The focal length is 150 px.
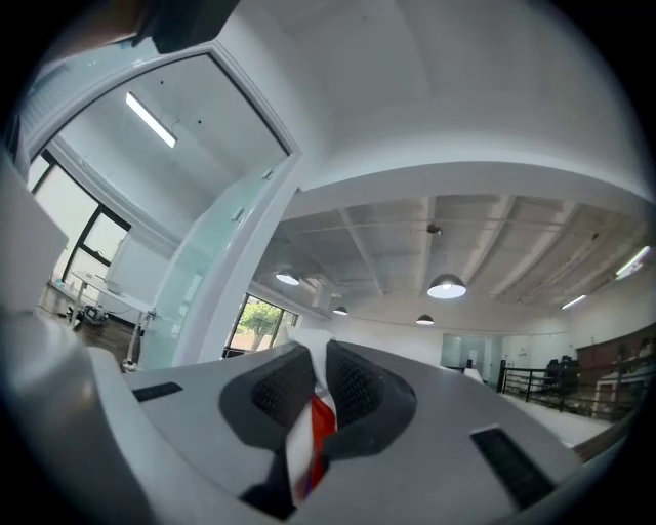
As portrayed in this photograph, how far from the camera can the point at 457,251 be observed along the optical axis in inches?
121.85

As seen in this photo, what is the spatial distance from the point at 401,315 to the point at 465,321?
235.4 centimetres

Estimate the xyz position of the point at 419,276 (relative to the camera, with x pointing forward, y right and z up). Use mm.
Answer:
(4220, 2743, -347)

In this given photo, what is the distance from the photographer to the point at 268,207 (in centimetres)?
74.8

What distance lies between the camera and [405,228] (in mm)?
2898

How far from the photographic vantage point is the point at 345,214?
2.81 meters

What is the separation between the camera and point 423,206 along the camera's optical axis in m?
2.39

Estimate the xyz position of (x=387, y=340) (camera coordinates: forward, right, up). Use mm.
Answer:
(5066, 2175, -2756)

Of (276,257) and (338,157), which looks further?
(276,257)

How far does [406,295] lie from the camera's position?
5408 mm

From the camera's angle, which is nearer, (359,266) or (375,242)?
(375,242)

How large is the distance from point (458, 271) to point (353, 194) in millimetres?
4550

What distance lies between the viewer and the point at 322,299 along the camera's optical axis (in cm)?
392.0

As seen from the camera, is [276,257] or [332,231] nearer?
[332,231]

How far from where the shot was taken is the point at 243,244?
644mm

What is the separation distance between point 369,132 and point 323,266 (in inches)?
160.57

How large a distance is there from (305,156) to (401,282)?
15.884 ft

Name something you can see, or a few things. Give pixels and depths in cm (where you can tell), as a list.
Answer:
- ceiling [461, 236]: 268.6 cm
- garment [316, 435]
